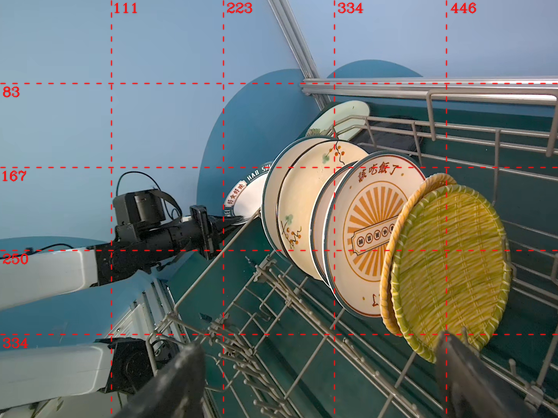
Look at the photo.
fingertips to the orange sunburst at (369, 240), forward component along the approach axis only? About 21.6 cm, forward only.
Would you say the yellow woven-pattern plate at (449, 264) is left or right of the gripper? That's right.
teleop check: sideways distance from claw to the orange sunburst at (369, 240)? Just about 7.6 cm right.
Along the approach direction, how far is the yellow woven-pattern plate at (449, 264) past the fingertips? The yellow woven-pattern plate at (449, 264) is 17.0 cm ahead.
